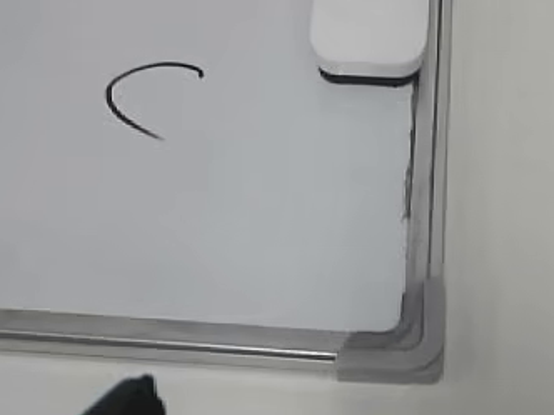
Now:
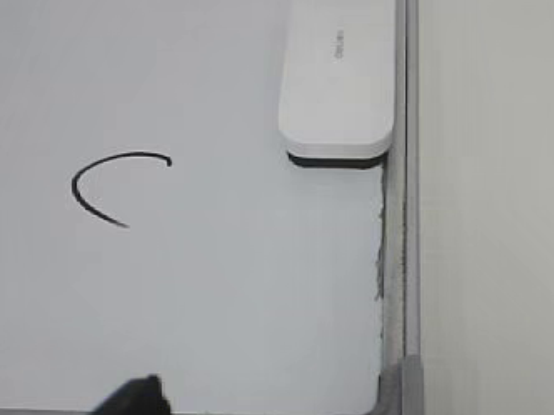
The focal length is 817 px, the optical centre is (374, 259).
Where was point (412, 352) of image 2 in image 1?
[436, 273]
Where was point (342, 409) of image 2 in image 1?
[367, 324]
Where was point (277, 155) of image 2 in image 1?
[309, 70]
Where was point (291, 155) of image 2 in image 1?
[323, 72]
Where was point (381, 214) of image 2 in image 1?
[410, 133]
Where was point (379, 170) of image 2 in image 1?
[410, 89]
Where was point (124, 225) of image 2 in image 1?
[158, 137]
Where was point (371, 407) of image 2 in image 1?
[394, 324]
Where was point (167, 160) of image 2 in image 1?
[199, 72]
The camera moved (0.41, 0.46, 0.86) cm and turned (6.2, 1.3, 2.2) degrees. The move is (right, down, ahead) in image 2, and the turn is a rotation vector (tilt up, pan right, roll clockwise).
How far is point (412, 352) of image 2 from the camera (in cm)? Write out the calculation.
Match in image 1: (436, 273)
Lens distortion: small
With the camera's turn undone = (436, 273) rotated by (-6.2, -1.3, -2.2) degrees = (420, 360)
Parallax in x = 420 - 412 = 8 px, too small to triangulate
Depth: about 37.3 cm
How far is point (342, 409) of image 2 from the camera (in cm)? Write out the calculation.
Match in image 1: (367, 324)
Lens distortion: small
With the camera's turn undone = (367, 324) rotated by (-6.2, -1.3, -2.2) degrees = (352, 415)
Parallax in x = 352 - 342 = 10 px
Pixels from centre = 352 - 374 = -22 px
Depth = (focal length * move right - pixels from centre * move ahead) / parallax = (817 * 0.41 - (-22) * 0.86) / 10 = (334.97 - (-18.92)) / 10 = 353.89 / 10 = 35.4 cm
